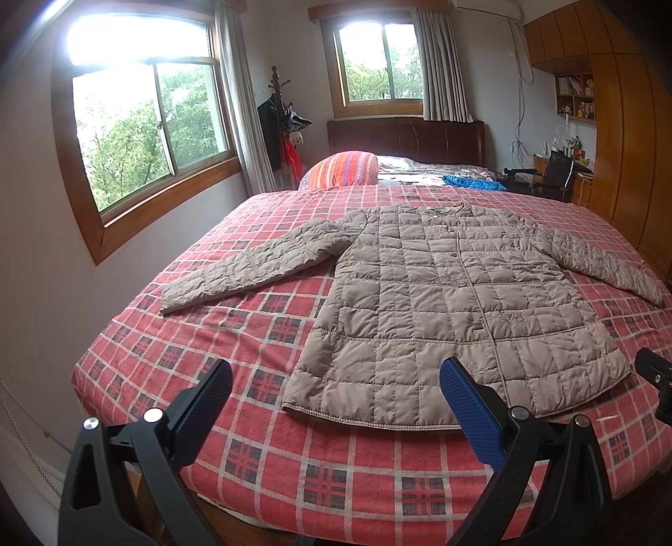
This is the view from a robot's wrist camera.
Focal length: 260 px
* **further back: the spot at pixel (140, 269) or the beige quilted jacket at (454, 290):** spot at pixel (140, 269)
* **the spot at pixel (379, 426)–the blue cloth at (471, 182) distance (centimetres):** 198.2
* **the striped pillow camera distance (centimetres):** 157.6
* **the red plaid bed at (269, 324) camera range (centimetres):** 38.8
